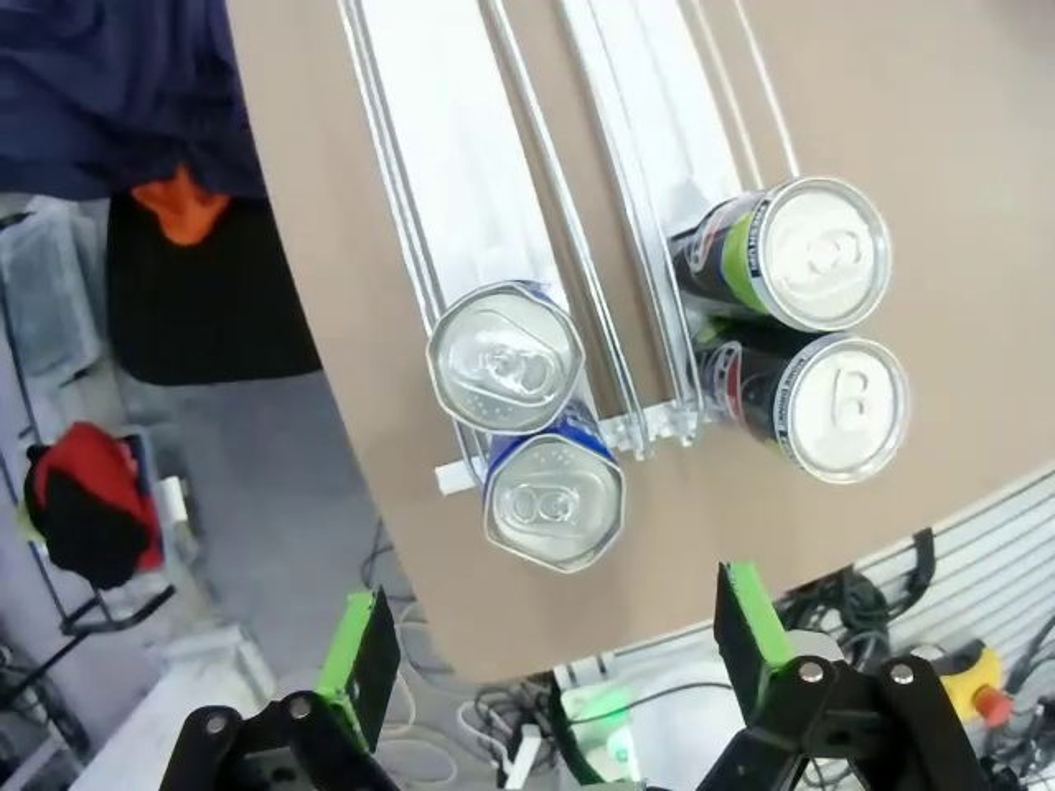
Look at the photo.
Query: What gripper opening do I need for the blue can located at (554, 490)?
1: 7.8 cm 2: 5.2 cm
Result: 2
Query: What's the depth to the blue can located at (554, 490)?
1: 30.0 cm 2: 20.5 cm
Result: 2
